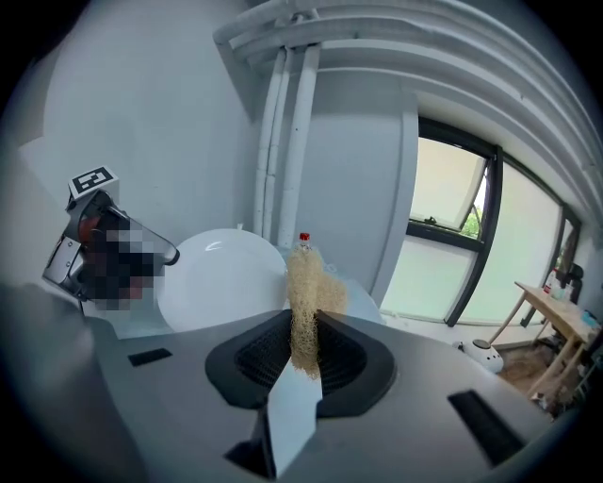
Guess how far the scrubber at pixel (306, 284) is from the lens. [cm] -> 11.2 centimetres
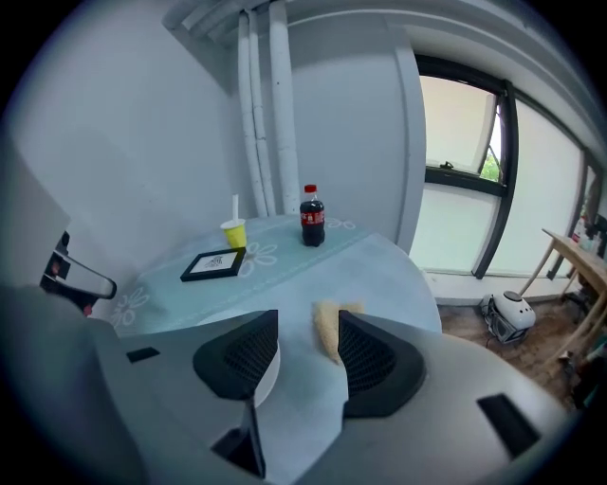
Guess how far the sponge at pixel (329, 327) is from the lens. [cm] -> 16.2 centimetres
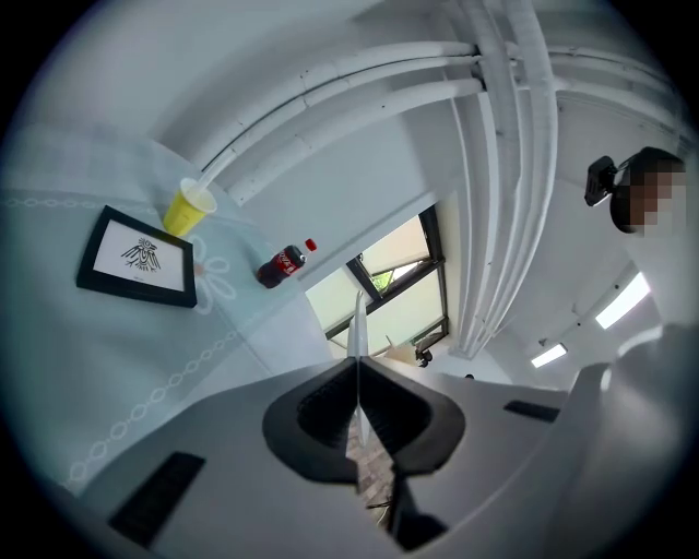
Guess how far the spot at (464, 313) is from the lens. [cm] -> 233.3 centimetres
